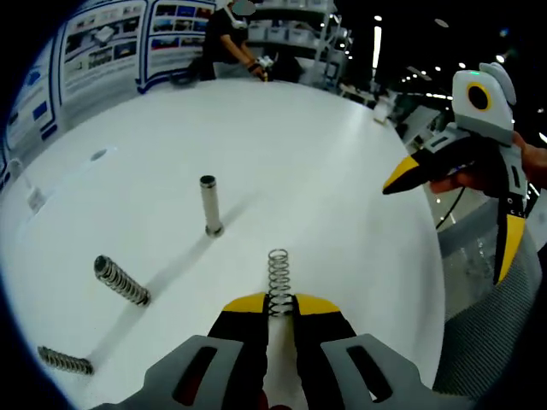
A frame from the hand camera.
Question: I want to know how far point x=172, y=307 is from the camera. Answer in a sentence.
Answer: The depth of point x=172, y=307 is 101 millimetres.

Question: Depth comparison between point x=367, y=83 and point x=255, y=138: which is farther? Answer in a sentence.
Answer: Between point x=255, y=138 and point x=367, y=83, the one that lies farther from the camera is point x=367, y=83.

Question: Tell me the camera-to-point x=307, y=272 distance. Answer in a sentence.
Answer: The depth of point x=307, y=272 is 145 millimetres.

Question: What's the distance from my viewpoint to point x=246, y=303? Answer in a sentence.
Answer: Seen from the camera, point x=246, y=303 lies at a depth of 88 millimetres.

